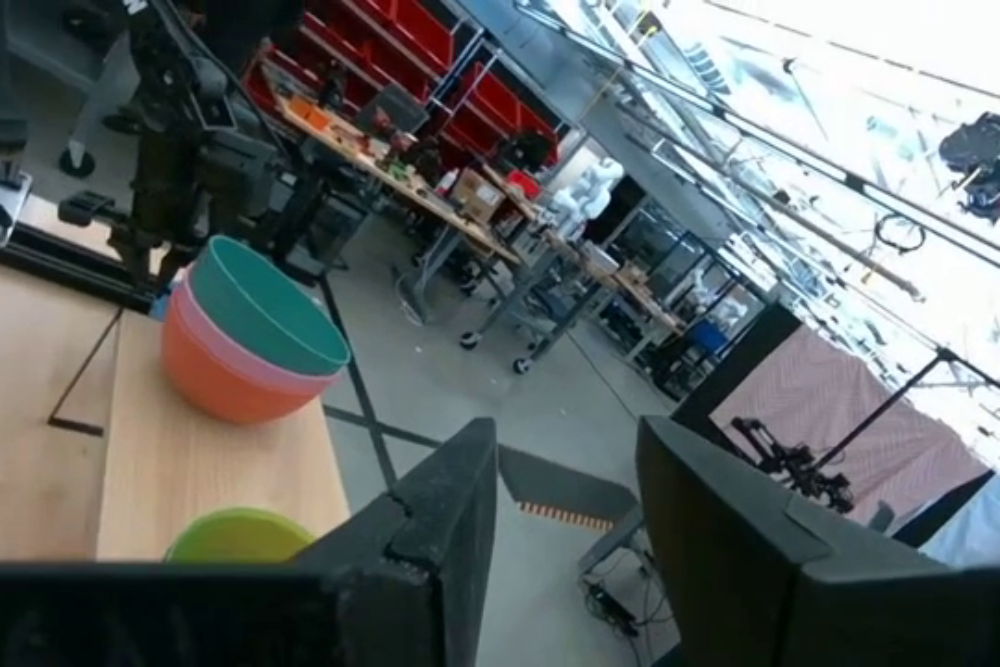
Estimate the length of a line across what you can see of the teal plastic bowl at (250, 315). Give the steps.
True size ≈ 13.2 cm
Edge pixels: (198, 256), (334, 371)
Apparent size = √((334 − 198)² + (371 − 256)²) = 178 px
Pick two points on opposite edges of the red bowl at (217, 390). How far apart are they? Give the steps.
True size ≈ 10.5 cm
Edge pixels: (161, 342), (279, 415)
Apparent size = √((279 − 161)² + (415 − 342)²) = 139 px
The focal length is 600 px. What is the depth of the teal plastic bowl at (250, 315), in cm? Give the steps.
Distance from the camera = focal length × true size ÷ apparent size = 600 × 13.2 ÷ 178 = 44.5 cm
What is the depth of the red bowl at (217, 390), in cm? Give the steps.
Distance from the camera = focal length × true size ÷ apparent size = 600 × 10.5 ÷ 139 = 45.3 cm
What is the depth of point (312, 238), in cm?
315.1
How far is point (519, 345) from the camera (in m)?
4.860
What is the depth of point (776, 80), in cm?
447.2
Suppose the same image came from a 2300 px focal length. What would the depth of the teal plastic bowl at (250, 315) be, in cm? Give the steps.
Distance from the camera = focal length × true size ÷ apparent size = 2300 × 13.2 ÷ 178 = 170.6 cm
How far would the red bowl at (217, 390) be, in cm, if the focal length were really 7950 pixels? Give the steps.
Distance from the camera = focal length × true size ÷ apparent size = 7950 × 10.5 ÷ 139 = 600.5 cm
